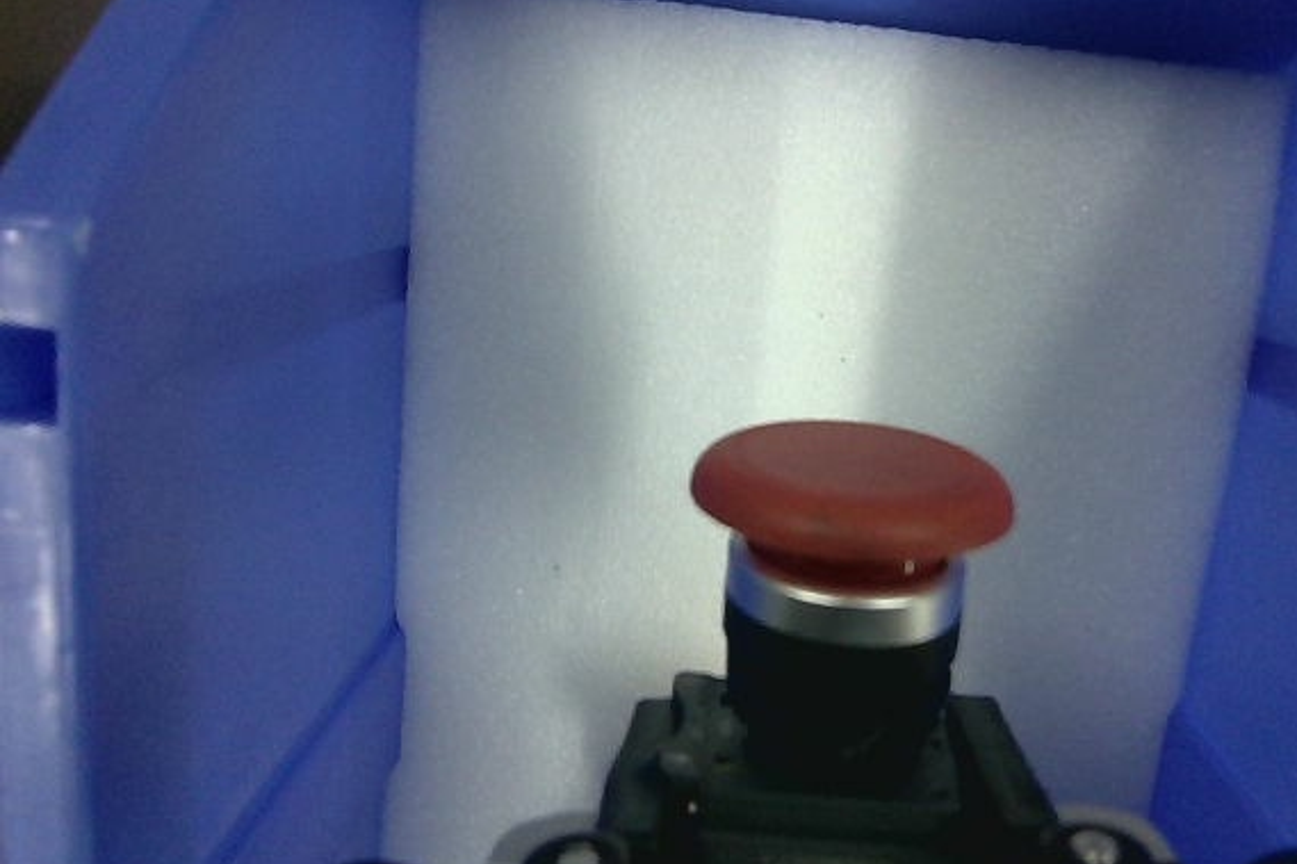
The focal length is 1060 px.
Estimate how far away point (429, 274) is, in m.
0.218
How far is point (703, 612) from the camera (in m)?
0.232
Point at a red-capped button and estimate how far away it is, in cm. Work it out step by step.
Pixel: (858, 495)
Endpoints: (696, 499), (1010, 499)
Apparent size = 1010 − 696 = 314 px
Real size ≈ 4.1 cm
Distance = focal length × real size ÷ apparent size = 1060 × 4.1 ÷ 314 = 13.8 cm
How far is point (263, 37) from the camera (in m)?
0.143
